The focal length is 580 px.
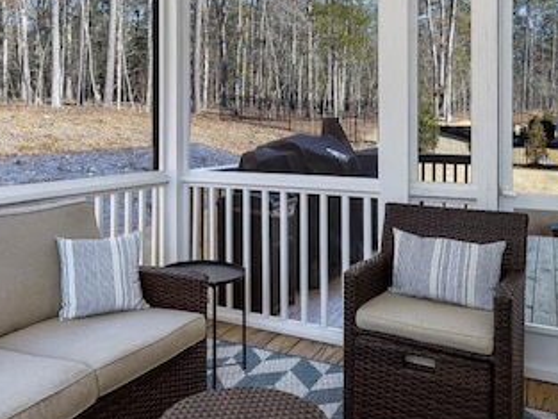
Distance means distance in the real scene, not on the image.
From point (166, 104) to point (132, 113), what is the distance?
1.03 feet

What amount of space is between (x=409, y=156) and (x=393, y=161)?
0.31 ft

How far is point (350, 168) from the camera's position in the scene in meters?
3.65

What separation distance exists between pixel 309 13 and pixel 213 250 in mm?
1733

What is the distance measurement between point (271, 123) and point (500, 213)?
158 cm

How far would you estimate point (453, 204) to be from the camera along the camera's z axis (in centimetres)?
336

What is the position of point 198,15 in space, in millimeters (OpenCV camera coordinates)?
(-583, -1413, 3987)

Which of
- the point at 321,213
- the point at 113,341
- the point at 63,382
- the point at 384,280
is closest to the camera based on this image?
the point at 63,382

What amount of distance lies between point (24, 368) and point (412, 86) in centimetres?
246

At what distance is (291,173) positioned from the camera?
380cm

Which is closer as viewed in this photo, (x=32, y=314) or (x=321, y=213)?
(x=32, y=314)

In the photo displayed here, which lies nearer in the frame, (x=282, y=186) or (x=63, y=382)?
(x=63, y=382)

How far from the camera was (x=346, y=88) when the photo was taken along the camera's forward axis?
11.7 ft

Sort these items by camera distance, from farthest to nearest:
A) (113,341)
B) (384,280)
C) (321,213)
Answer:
(321,213) > (384,280) > (113,341)

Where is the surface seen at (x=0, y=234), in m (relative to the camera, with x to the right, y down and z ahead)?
(-1.21, 0.10, 2.44)

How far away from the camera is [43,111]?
121 inches

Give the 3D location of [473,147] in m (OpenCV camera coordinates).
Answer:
(1.06, -0.36, 3.27)

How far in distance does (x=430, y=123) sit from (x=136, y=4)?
2081 mm

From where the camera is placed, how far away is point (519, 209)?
10.8ft

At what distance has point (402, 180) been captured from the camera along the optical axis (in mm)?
3381

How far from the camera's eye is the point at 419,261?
287cm

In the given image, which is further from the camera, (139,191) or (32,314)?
(139,191)

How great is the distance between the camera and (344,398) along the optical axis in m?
2.80
